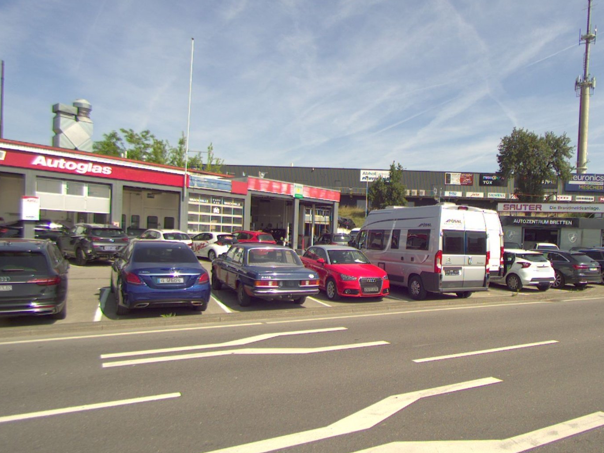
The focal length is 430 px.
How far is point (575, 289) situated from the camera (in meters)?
13.6

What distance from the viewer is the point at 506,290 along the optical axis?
46.5 ft

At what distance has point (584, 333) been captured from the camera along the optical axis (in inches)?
285

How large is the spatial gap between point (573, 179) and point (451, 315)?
79.0 meters

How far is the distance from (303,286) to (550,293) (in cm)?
832

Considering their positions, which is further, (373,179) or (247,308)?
(373,179)

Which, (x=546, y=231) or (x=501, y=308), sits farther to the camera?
(x=546, y=231)

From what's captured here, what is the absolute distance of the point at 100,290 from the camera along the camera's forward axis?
11549mm

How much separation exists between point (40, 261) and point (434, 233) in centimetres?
889

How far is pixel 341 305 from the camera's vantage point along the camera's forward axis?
9.85 meters

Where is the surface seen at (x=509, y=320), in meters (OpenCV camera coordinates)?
(4.25, 1.84, 8.42)

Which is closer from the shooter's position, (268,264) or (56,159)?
(268,264)

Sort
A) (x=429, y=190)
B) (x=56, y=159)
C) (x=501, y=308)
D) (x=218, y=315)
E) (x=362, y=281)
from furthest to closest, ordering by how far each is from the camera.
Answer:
(x=429, y=190) > (x=56, y=159) > (x=362, y=281) > (x=501, y=308) > (x=218, y=315)

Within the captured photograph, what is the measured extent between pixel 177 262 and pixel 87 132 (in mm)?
30399

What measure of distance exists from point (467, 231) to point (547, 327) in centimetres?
475

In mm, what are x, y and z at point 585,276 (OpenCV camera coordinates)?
(10749, 1820, 15329)

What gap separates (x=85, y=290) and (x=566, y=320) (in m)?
11.2

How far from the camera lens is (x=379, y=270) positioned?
1177 cm

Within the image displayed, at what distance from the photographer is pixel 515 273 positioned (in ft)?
48.5

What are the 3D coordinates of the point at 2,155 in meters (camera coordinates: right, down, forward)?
(-12.72, -2.88, 20.40)

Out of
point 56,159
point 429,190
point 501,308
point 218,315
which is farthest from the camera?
point 429,190

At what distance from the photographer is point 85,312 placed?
9.06 meters

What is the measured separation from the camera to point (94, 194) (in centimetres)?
2336
